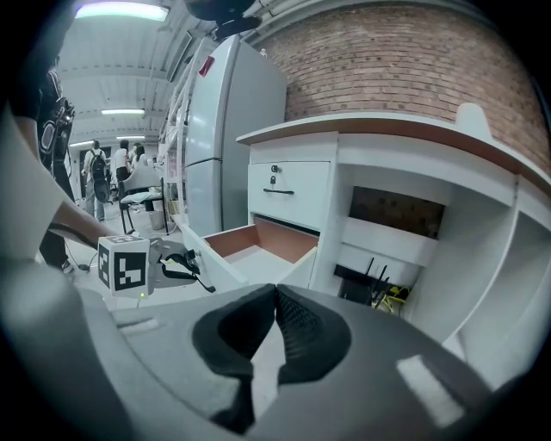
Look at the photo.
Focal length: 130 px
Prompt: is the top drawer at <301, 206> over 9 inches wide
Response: nope

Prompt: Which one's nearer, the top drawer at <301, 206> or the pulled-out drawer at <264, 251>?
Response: I'd say the top drawer.

